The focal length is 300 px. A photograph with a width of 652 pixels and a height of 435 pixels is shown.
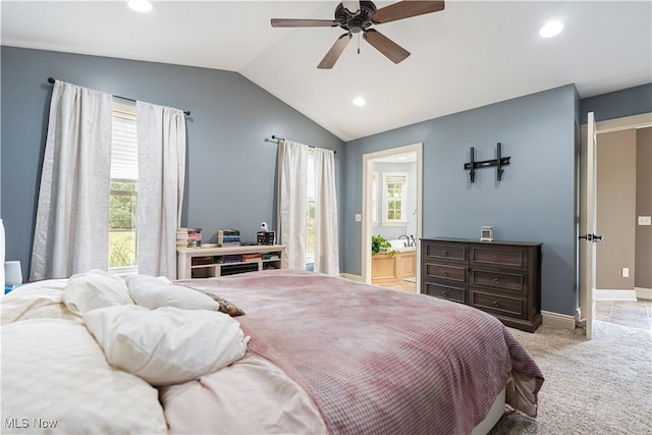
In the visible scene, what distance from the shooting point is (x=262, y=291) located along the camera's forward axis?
201 centimetres

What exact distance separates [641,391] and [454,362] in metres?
1.85

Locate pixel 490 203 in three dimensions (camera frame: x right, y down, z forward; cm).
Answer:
(203, -18, 374)

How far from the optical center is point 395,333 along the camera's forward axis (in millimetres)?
1285

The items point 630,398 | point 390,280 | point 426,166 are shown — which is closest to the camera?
point 630,398

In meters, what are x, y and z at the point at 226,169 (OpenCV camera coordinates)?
(-1.31, -0.63, 4.02)

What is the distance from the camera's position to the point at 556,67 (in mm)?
3002

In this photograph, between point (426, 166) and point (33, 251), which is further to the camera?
point (426, 166)

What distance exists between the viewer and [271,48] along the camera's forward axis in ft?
11.5

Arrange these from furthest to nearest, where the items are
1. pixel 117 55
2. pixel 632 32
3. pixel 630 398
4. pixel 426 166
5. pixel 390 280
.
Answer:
pixel 390 280
pixel 426 166
pixel 117 55
pixel 632 32
pixel 630 398

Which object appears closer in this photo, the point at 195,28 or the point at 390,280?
the point at 195,28

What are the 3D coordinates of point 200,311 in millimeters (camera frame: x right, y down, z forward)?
(-440, 328, 1063)

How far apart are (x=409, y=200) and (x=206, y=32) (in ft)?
17.2

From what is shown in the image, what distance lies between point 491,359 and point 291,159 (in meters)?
3.71

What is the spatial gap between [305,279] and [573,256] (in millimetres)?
2821

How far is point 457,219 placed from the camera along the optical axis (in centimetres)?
406

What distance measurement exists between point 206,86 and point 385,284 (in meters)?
4.20

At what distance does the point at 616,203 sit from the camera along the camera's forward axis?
453 centimetres

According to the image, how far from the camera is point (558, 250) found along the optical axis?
10.5 ft

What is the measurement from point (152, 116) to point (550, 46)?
4.07 m

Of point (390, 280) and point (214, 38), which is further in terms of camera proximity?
point (390, 280)

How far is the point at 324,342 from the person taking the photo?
118 cm

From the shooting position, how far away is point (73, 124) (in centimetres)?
293
